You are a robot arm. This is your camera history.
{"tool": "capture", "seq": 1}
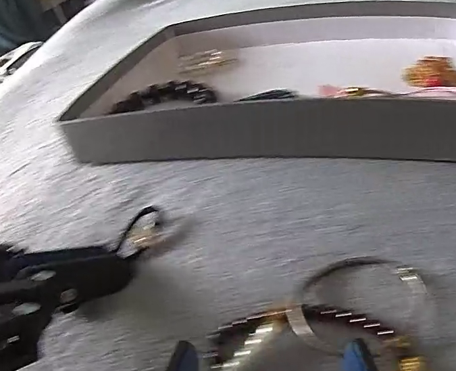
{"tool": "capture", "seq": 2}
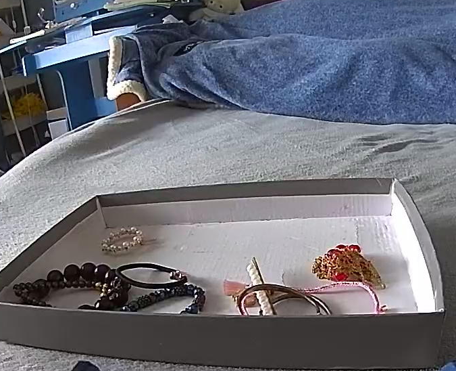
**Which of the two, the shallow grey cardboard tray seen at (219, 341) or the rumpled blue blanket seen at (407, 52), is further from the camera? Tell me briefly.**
The rumpled blue blanket is farther.

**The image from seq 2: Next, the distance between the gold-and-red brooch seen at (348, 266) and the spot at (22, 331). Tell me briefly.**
It's about 218 mm.

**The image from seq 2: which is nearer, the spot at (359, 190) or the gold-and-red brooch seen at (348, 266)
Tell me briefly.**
The closer one is the gold-and-red brooch seen at (348, 266).

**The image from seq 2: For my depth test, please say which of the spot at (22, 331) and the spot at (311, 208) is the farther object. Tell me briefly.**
My answer is the spot at (311, 208).

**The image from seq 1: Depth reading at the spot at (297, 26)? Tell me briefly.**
Its depth is about 353 mm.

